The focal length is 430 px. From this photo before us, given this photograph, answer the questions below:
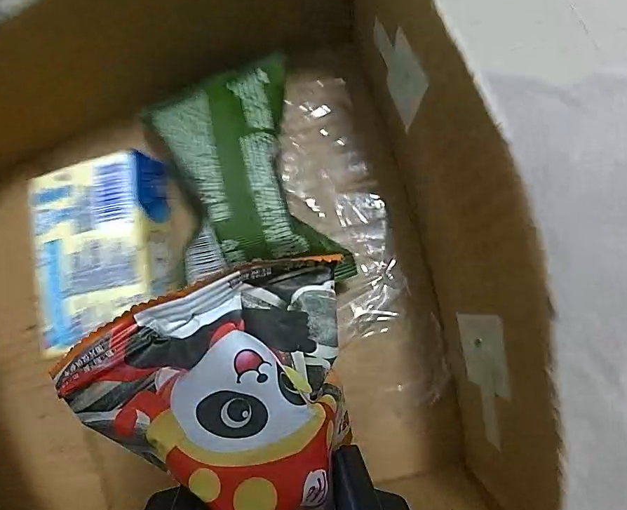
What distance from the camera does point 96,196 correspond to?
0.180m

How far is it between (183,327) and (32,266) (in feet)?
0.612

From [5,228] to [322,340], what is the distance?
23.3cm

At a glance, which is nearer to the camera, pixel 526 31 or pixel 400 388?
pixel 400 388

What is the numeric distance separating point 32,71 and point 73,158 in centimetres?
7.4

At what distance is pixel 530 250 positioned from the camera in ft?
0.352

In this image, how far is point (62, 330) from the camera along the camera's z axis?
0.578 feet

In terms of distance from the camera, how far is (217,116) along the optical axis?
0.184 meters

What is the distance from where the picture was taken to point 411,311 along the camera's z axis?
0.208m

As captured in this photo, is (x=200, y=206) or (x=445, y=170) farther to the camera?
(x=200, y=206)

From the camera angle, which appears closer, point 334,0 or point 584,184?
point 334,0

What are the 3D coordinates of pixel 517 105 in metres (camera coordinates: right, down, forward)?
(0.120, -0.094, 0.228)

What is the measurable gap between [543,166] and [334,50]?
0.433 feet

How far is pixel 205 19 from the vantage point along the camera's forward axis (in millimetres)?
180

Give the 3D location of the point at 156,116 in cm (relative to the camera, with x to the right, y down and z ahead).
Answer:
(-7.3, -7.0, 19.3)

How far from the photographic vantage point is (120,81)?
0.665ft

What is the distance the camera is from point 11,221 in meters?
0.229

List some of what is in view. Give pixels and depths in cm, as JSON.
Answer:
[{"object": "orange panda snack bag", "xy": [237, 403], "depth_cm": 9.3}, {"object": "green packet", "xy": [240, 179], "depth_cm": 17.4}]
